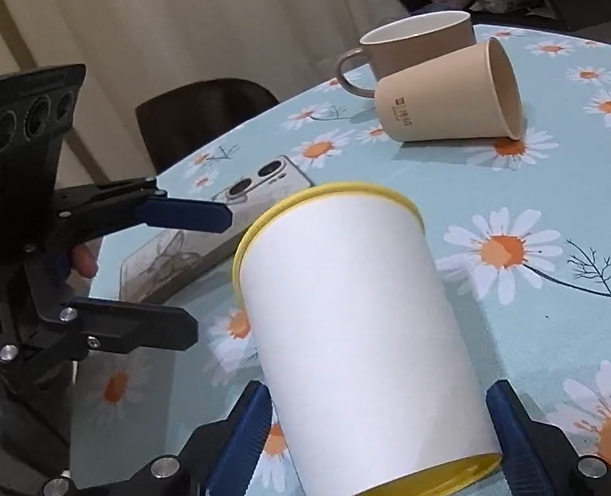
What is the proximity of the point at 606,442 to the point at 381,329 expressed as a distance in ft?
0.28

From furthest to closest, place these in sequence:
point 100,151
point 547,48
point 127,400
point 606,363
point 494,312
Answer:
1. point 100,151
2. point 547,48
3. point 127,400
4. point 494,312
5. point 606,363

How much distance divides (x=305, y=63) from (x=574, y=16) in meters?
0.75

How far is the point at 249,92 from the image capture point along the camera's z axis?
66.0 cm

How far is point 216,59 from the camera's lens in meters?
1.04

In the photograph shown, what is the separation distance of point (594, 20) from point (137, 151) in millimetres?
1212

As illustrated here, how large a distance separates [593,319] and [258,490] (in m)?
0.14

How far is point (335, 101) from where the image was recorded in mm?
417

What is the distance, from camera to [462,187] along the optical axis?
215 millimetres

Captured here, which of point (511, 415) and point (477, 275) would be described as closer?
point (511, 415)

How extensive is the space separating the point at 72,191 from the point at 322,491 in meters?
0.23

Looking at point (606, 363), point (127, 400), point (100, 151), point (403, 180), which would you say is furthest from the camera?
point (100, 151)

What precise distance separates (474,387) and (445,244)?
0.10 m

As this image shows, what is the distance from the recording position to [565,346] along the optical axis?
12.1 cm

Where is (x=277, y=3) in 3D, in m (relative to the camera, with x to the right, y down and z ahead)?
(-0.107, -0.693, 0.994)

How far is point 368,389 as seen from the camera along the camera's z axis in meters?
0.09

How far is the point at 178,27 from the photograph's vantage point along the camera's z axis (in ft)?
3.16

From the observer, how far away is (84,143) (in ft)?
3.45

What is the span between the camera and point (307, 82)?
1.14m

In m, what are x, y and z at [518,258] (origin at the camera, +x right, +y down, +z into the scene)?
(0.093, 0.003, 0.161)

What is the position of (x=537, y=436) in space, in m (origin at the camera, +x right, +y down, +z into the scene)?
(0.051, 0.042, 0.073)

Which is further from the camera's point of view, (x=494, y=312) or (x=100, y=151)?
(x=100, y=151)
